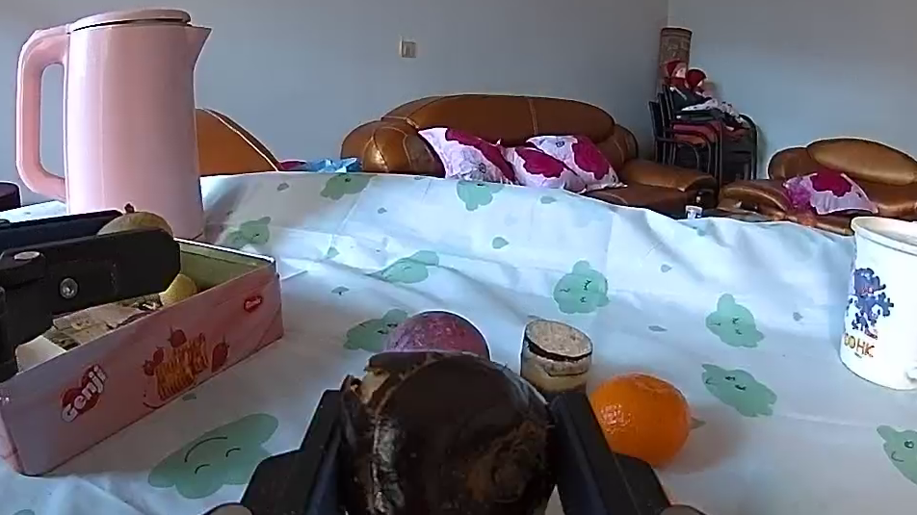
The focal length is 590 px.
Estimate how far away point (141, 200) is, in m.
0.470
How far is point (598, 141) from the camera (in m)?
3.618
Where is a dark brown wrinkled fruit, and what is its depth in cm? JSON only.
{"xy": [445, 435], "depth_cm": 9.4}
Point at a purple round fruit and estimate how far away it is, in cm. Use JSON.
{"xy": [430, 331], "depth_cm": 26.9}
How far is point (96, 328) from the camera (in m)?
0.339
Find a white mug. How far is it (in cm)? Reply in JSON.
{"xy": [911, 270], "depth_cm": 27.5}
